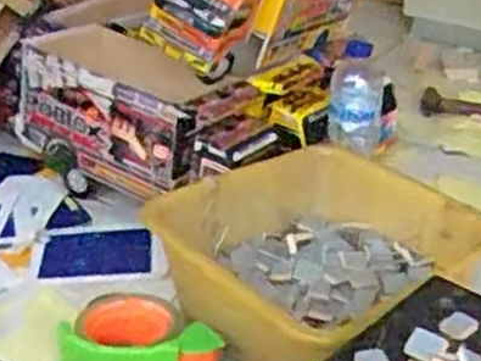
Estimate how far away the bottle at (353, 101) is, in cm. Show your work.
Edges: (359, 59), (352, 151)
Real size ≈ 10.7 cm
Size in the image = √((359 - 352)² + (151 - 59)²) = 92 px
Focal length ≈ 840 px
Depth = focal length × real size / size in the image = 840 × 10.7 / 92 = 97.7 cm
